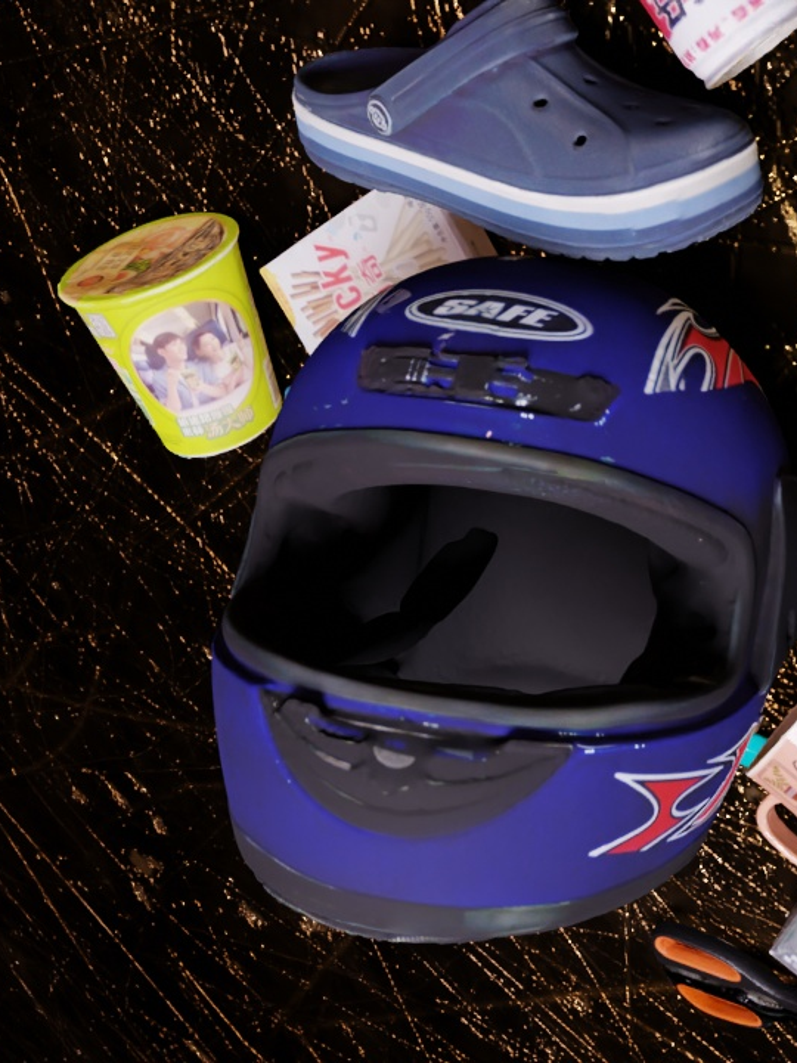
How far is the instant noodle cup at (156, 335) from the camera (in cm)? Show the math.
Endpoints: (125, 232), (265, 431)
Actual size ≈ 15.0 cm
Apparent size = √((265 − 125)² + (431 − 232)²) = 243 px
Focal length ≈ 1350 px
Distance from the camera = focal length × actual size / apparent size = 1350 × 15.0 / 243 = 83.3 cm
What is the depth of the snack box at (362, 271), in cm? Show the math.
Endpoints: (290, 322), (476, 224)
Actual size ≈ 11.6 cm
Apparent size = √((476 − 290)² + (322 − 224)²) = 210 px
Distance from the camera = focal length × actual size / apparent size = 1350 × 11.6 / 210 = 74.6 cm
